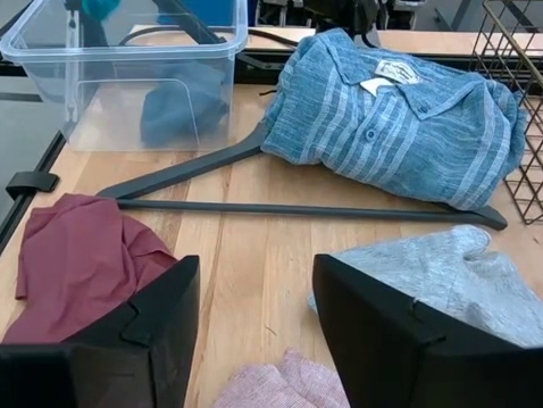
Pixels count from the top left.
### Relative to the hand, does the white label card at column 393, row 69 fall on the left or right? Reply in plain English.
To reach the white label card at column 393, row 69, the hand has to go right.

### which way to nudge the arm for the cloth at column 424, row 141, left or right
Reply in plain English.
From the hand's current position, the cloth at column 424, row 141 is to the right.

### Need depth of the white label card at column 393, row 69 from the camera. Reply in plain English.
From the lens, the white label card at column 393, row 69 is about 17.3 in away.

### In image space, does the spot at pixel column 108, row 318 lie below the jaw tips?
Yes.

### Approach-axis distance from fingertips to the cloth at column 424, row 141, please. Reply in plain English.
Looking down the gripper's axis, the fingertips are behind the cloth at column 424, row 141 by 11.0 in.

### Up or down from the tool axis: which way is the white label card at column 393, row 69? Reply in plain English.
To aim directly at the white label card at column 393, row 69, the end effector must shift, in its own frame, up.

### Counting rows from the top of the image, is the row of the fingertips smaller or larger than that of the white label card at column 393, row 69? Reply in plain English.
The row number is larger for the fingertips.

